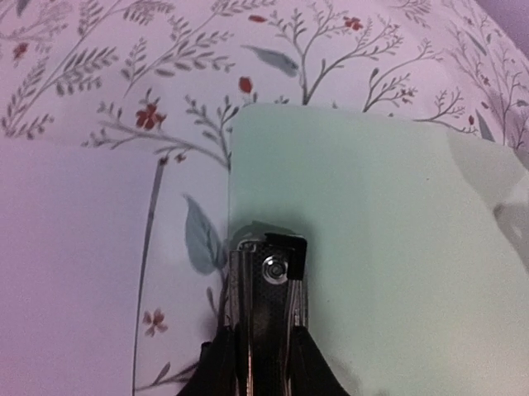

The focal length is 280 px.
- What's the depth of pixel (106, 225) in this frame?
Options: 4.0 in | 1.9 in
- 4.0 in
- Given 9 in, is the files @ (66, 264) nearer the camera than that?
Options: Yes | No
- Yes
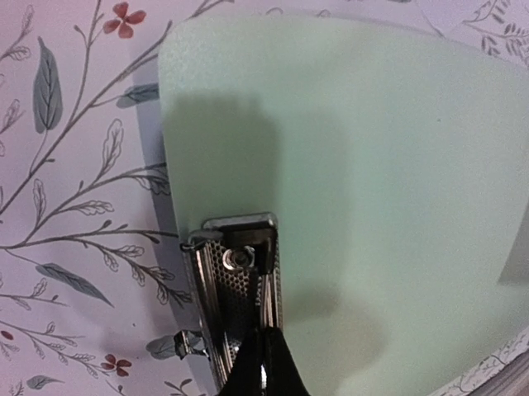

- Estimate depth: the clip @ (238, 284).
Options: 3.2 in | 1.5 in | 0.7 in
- 3.2 in
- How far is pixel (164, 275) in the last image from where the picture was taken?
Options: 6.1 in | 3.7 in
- 3.7 in
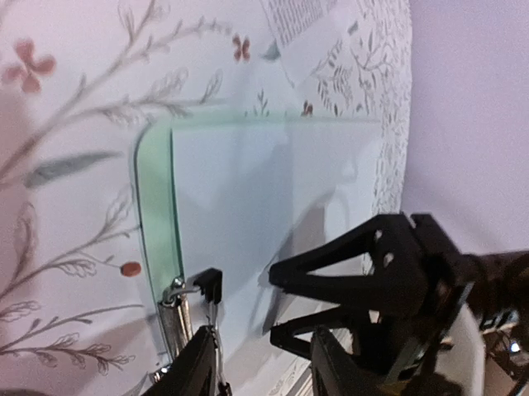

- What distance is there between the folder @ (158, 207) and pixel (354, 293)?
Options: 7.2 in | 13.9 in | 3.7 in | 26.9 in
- 3.7 in
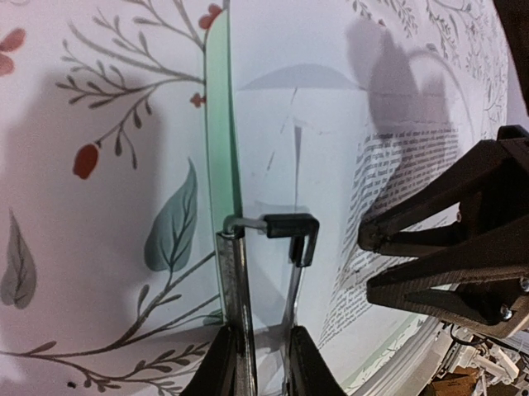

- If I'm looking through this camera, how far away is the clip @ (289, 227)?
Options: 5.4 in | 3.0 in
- 3.0 in
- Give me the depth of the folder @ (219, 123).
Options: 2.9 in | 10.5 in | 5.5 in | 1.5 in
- 2.9 in
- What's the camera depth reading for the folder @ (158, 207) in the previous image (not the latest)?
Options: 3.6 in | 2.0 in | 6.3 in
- 3.6 in
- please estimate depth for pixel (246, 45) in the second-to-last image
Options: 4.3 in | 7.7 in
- 4.3 in
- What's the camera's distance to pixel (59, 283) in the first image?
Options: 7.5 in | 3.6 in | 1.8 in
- 3.6 in
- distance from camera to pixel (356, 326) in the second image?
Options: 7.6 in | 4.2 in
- 4.2 in
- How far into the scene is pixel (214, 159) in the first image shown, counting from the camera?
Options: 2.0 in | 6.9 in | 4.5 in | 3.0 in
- 4.5 in
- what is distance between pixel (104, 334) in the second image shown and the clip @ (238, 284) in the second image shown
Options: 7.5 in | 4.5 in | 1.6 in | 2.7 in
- 2.7 in
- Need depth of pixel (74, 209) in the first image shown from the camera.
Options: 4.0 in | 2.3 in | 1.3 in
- 4.0 in
